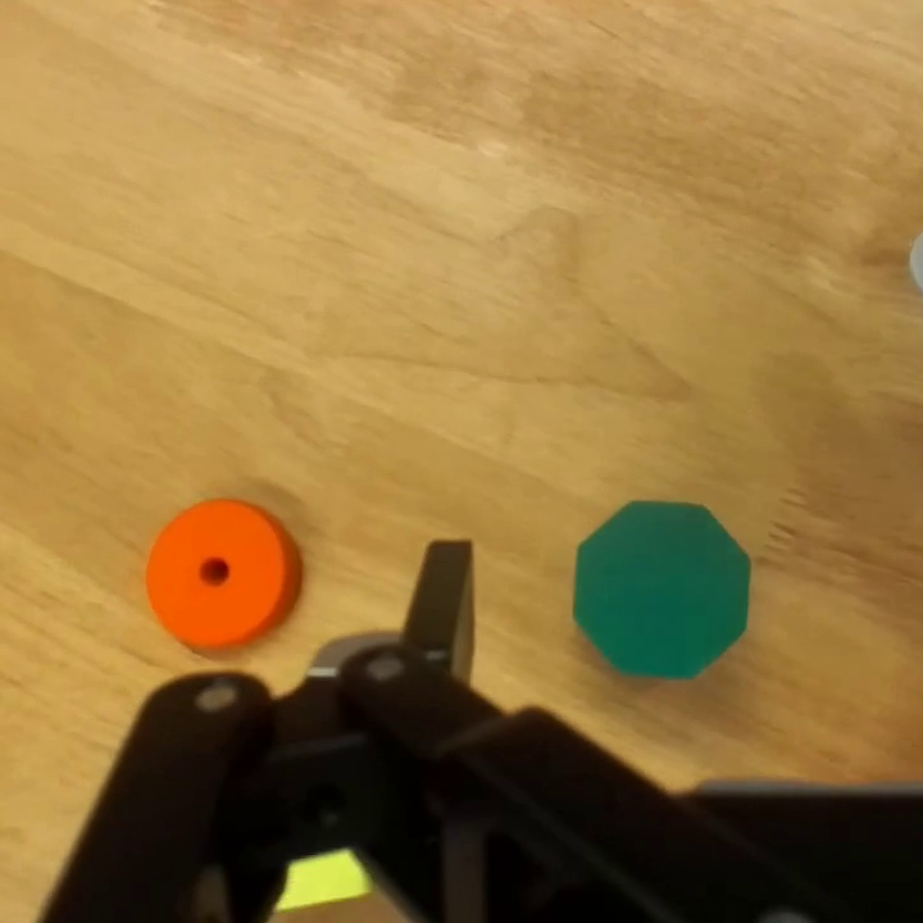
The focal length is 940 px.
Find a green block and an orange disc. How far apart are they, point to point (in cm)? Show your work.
Green block: at (664, 568), depth ~ 20.1 cm
Orange disc: at (226, 568), depth ~ 24.0 cm
Gap in the image plane ~ 10.7 cm
Depth gap = 24.0 - 20.1 = 3.9 cm
Distance = sqrt(gap in the image plane**2 + depth gap**2) = sqrt(10.7**2 + 3.9**2) = 11.4 cm
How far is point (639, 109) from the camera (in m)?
0.26
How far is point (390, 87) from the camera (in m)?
0.27
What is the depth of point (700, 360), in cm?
24.9
